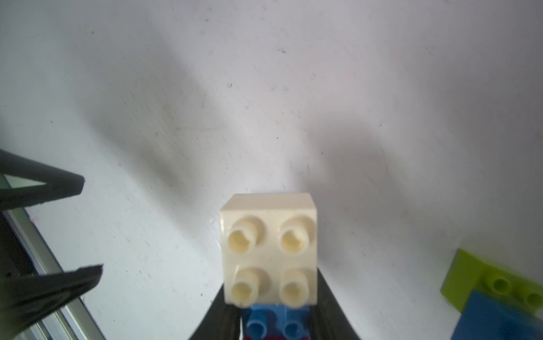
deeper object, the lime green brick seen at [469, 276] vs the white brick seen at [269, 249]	The lime green brick
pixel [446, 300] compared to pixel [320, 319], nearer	Pixel [320, 319]
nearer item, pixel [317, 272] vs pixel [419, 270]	Pixel [317, 272]
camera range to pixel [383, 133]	13.2 centimeters
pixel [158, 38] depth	16.1 centimeters
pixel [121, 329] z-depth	17.9 centimeters
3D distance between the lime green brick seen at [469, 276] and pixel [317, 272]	10.3 centimeters
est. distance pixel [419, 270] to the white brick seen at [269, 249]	13.0 centimeters
